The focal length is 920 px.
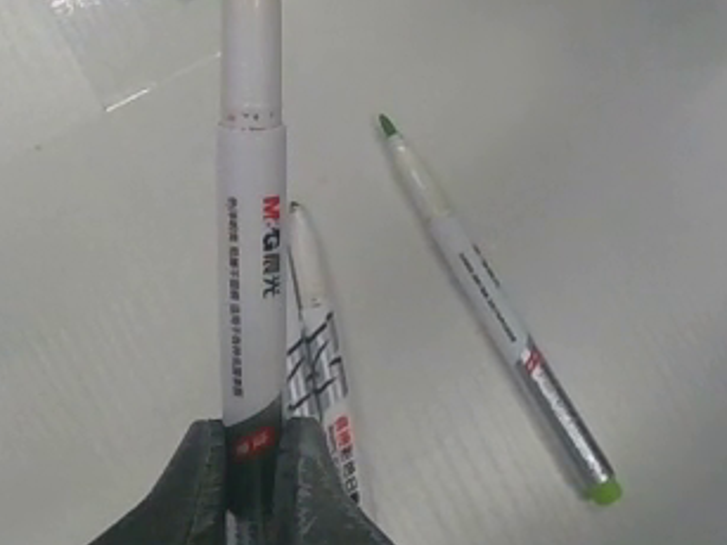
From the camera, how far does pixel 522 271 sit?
288 mm

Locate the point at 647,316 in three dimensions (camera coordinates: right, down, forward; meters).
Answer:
(0.090, 0.014, 0.299)

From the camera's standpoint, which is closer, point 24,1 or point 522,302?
point 24,1

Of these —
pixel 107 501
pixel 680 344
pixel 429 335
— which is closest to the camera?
pixel 107 501

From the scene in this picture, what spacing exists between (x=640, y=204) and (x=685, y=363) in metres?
0.053

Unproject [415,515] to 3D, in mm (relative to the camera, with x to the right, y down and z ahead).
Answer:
(15, 71, 272)

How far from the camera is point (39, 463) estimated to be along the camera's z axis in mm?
245

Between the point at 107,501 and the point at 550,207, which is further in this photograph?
the point at 550,207

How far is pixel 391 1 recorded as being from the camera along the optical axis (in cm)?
28.4

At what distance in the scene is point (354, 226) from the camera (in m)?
0.275

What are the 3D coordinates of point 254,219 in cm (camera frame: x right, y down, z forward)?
(-1.5, -0.7, 12.3)

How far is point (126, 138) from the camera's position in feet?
0.849

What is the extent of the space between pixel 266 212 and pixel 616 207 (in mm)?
199

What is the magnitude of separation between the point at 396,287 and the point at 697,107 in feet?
0.398

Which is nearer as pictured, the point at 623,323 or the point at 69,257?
the point at 69,257

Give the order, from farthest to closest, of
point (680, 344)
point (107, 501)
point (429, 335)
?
point (680, 344) → point (429, 335) → point (107, 501)

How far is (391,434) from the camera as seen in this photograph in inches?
10.74

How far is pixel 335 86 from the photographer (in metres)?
0.277

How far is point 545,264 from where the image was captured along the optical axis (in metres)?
0.290

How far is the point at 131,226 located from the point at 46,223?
0.023 metres

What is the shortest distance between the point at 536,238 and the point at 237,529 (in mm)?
185

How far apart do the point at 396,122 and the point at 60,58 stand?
100 millimetres

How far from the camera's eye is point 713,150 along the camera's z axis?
311 millimetres
